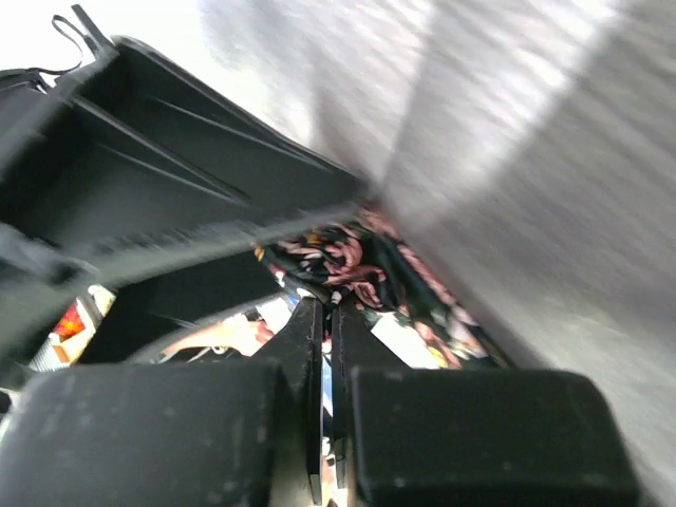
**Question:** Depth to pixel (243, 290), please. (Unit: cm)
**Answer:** 16.5 centimeters.

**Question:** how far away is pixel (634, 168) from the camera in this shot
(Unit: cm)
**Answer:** 5.8 centimeters.

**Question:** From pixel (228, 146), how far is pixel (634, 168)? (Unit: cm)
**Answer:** 10.2 centimeters.

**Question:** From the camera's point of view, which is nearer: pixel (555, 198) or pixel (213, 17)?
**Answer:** Pixel (555, 198).

